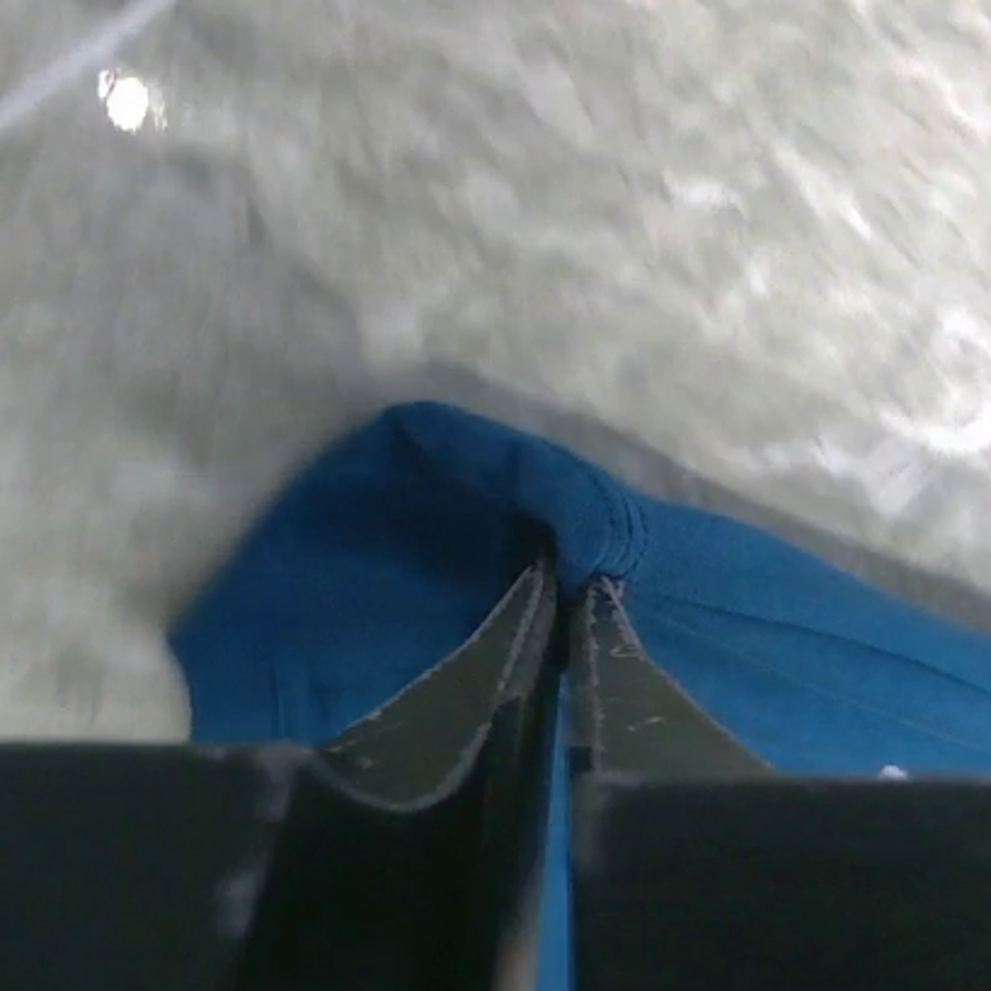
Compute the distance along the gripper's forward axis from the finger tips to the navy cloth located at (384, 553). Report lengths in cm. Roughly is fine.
4 centimetres.

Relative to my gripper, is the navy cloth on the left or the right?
Left.

